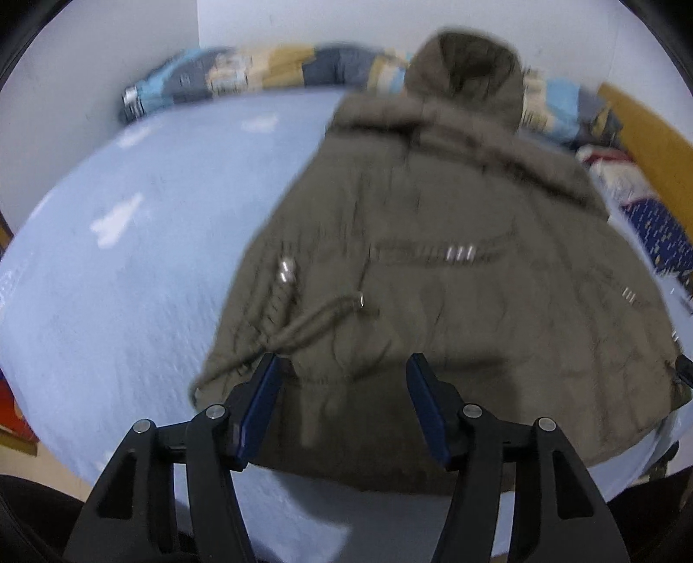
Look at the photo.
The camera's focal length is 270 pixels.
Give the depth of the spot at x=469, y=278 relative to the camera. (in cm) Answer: 18.0 centimetres, roughly.
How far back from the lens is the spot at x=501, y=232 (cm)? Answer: The depth is 20.2 centimetres.
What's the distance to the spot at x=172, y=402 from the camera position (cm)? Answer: 13.4 centimetres from the camera.
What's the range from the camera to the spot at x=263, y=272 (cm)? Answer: Around 15.6 centimetres.
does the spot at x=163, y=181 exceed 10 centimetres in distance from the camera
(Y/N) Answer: Y
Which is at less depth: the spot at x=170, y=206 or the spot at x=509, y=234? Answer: The spot at x=509, y=234 is nearer the lens.
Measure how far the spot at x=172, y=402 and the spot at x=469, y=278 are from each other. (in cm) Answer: Best guess: 22.2 centimetres.
